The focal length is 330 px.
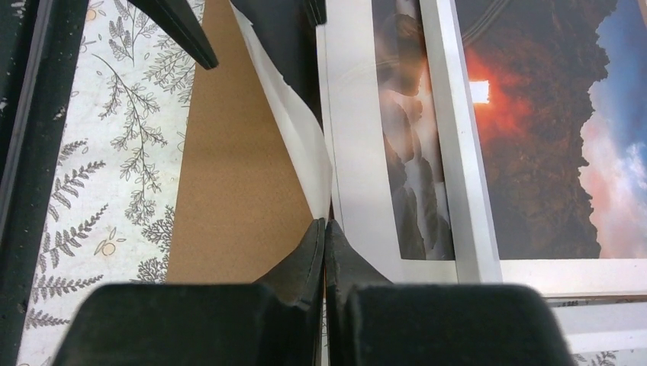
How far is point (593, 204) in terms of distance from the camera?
0.812ft

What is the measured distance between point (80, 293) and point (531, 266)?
28.9cm

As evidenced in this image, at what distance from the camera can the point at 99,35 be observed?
0.237 metres

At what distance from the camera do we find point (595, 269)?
0.764ft

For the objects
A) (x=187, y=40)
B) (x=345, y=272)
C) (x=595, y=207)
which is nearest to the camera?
(x=345, y=272)

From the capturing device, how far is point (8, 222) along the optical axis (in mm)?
211

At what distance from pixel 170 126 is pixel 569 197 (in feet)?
0.971

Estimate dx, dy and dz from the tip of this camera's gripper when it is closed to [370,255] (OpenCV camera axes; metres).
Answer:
(0.029, 0.027, 0.066)

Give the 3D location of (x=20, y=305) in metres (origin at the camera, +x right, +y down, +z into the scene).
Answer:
(-0.183, 0.071, 0.195)

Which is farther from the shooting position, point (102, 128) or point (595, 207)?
point (595, 207)

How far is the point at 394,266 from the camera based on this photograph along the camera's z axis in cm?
21.6

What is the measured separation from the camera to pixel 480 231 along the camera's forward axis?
8.02 inches

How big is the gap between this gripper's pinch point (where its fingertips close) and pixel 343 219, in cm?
7.1

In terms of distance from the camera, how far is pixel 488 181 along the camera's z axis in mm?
244

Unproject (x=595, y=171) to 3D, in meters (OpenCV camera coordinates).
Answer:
(0.211, -0.012, 0.256)

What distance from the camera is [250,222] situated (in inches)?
8.39

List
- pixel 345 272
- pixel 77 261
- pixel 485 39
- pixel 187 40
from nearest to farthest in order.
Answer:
pixel 345 272
pixel 187 40
pixel 77 261
pixel 485 39

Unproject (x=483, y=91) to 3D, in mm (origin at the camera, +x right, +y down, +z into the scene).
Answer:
(126, -77, 263)

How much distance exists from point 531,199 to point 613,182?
75mm

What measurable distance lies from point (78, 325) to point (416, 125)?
24.1 cm

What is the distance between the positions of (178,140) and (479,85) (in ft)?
0.765

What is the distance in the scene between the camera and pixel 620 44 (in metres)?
0.297

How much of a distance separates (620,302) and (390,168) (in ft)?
0.609

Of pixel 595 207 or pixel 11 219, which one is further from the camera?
pixel 595 207

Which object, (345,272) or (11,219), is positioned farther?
(11,219)

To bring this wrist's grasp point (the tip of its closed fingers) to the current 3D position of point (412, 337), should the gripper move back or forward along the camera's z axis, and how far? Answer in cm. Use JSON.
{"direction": "back", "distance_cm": 11.9}

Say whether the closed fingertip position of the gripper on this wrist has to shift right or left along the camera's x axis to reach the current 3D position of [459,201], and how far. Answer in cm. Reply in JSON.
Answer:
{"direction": "right", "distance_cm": 8.9}
